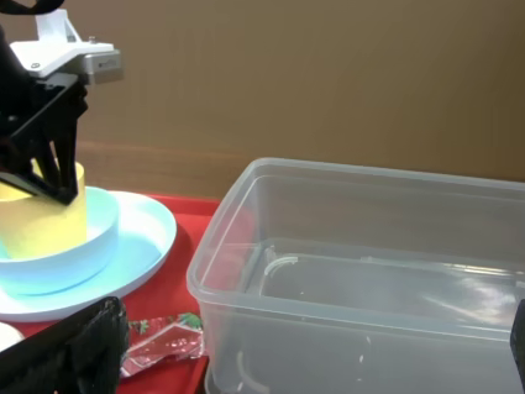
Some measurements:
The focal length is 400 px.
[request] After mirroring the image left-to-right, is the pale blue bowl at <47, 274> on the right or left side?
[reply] right
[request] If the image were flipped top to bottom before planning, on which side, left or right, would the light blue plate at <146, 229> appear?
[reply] left
